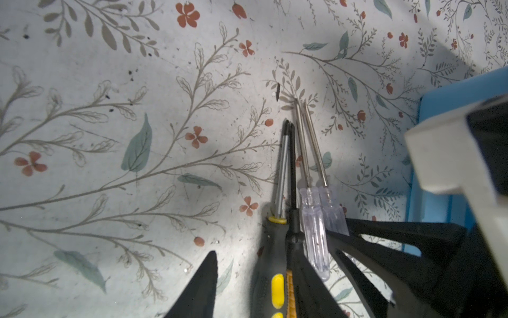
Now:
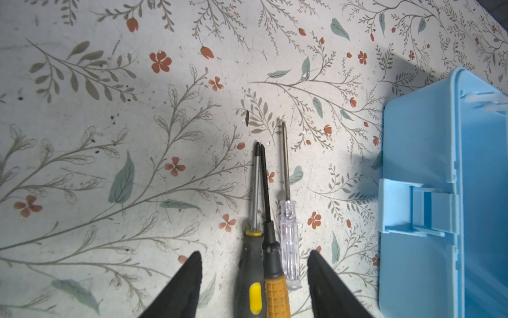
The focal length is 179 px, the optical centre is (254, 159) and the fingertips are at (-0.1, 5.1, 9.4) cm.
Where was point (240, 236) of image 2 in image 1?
[262, 222]
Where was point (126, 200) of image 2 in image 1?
[141, 169]
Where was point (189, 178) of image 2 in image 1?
[211, 152]
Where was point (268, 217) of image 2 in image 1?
[294, 204]
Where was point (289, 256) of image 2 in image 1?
[315, 247]
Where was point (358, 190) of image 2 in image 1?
[387, 185]
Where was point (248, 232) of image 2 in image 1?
[272, 218]
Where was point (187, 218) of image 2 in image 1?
[207, 196]
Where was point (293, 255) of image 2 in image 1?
[320, 246]
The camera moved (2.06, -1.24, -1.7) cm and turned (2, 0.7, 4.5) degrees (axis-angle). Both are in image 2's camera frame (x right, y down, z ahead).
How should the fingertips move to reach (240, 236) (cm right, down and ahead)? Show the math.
Match in image 1: (262, 222)
Lens distortion: small
Corrected for the turn = (262, 222) rotated by (-2, -0.7, -4.5) degrees = (265, 228)
Shift in x = 265 - 240 = 25 px
Pixels from centre = 265 - 254 = 11 px
Depth = (focal length · move right - pixels from centre · move ahead) / shift = (179 · 2.06 - 11 · (-1.7)) / 25 = (368.74 - (-18.7)) / 25 = 387.44 / 25 = 15.5 cm
Right of the camera ≈ -1.2 cm
Down from the camera ≈ 6.3 cm
Offset = (right, down, depth) - fingertips = (-1.2, 6.3, 15.5) - (-0.1, 5.1, 9.4) = (-1.1, 1.2, 6.1) cm
Between the fingers? no
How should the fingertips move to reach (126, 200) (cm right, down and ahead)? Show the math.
Match in image 1: (141, 169)
Lens distortion: small, but non-square pixels can throw off triangulation
Depth ≈ 13.0 cm
Right of the camera ≈ -9.3 cm
Down from the camera ≈ 2.8 cm
Offset = (right, down, depth) - fingertips = (-9.3, 2.8, 13.0) - (-0.1, 5.1, 9.4) = (-9.2, -2.3, 3.6) cm
Between the fingers? no
